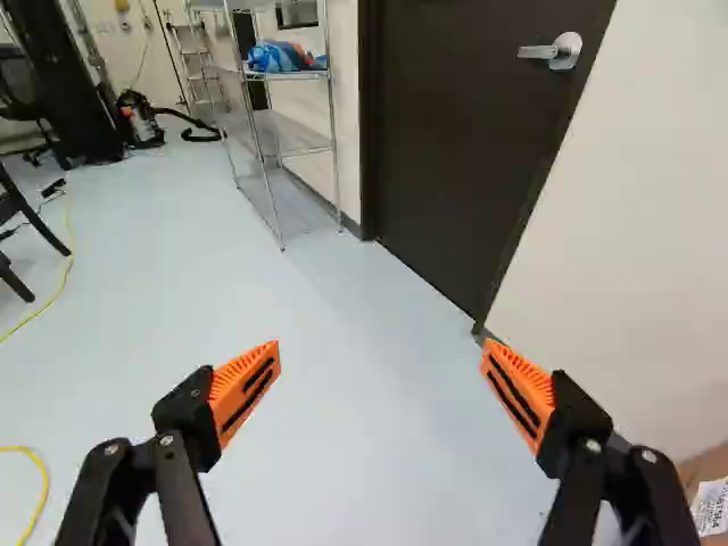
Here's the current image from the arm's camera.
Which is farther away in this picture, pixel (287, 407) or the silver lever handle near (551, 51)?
pixel (287, 407)
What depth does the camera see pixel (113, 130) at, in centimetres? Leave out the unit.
272.1
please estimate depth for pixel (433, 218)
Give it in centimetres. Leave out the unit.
114.2
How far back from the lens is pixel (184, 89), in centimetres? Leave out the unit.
359.3
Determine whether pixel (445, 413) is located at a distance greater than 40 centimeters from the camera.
yes
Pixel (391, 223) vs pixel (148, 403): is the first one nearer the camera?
no
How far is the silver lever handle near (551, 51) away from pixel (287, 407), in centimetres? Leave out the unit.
115.3
